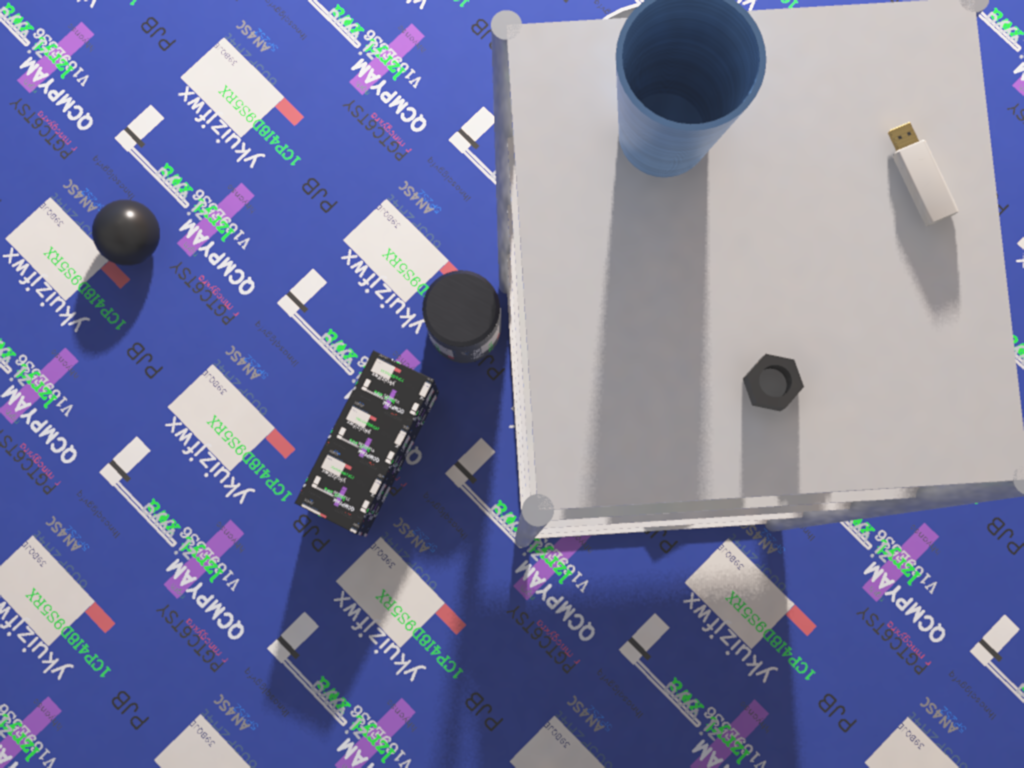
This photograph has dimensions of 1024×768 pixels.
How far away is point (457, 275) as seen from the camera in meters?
1.28

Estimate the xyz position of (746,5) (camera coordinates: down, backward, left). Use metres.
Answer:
(-0.402, -1.434, -0.249)

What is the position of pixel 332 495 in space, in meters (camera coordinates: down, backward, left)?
(0.105, -1.267, 0.168)

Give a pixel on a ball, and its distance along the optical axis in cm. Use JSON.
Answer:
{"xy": [126, 232], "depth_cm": 133.3}

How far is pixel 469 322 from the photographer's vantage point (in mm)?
1275

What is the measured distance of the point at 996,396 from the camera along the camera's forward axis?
0.70m

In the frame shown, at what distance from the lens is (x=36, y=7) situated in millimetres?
1431

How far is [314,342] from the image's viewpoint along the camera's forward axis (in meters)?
1.38

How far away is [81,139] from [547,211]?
0.86 meters

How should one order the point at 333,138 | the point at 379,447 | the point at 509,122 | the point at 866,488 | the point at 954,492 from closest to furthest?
the point at 866,488 → the point at 954,492 → the point at 509,122 → the point at 379,447 → the point at 333,138

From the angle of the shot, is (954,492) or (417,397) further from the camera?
(417,397)

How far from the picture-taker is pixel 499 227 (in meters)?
1.13

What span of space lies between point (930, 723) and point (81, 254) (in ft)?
3.21

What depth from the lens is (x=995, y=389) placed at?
27.52 inches

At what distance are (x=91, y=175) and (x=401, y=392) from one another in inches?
16.60

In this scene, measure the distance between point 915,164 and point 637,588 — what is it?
2.378 feet

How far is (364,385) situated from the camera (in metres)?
1.28

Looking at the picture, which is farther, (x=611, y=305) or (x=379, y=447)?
(x=379, y=447)

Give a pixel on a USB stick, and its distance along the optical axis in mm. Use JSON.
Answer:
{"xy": [922, 175], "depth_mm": 705}
